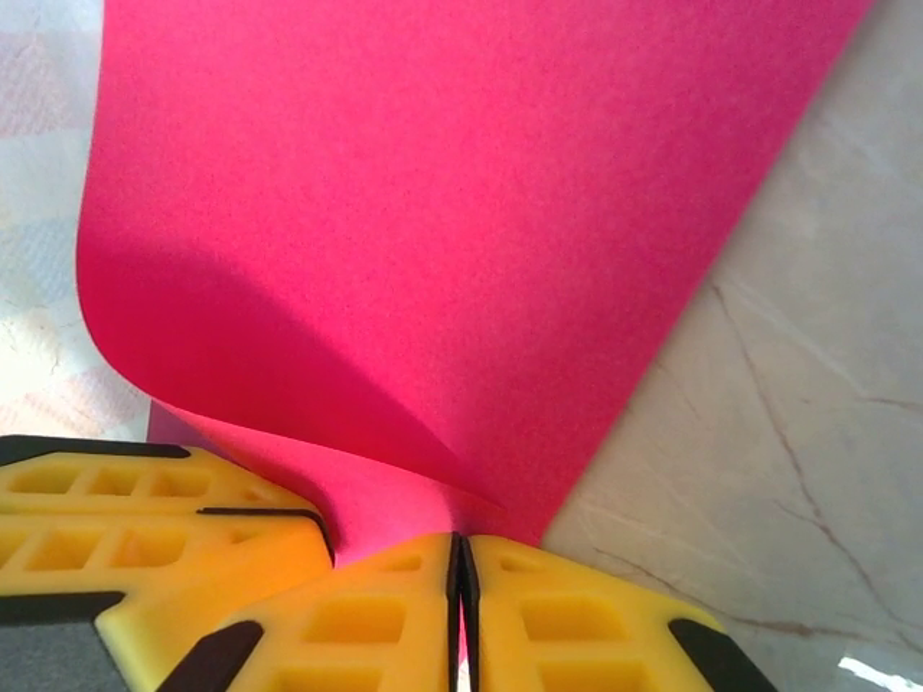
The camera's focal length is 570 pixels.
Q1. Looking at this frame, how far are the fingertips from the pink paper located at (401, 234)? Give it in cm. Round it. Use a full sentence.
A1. The gap between the jaw tips and the pink paper located at (401, 234) is about 5 cm.

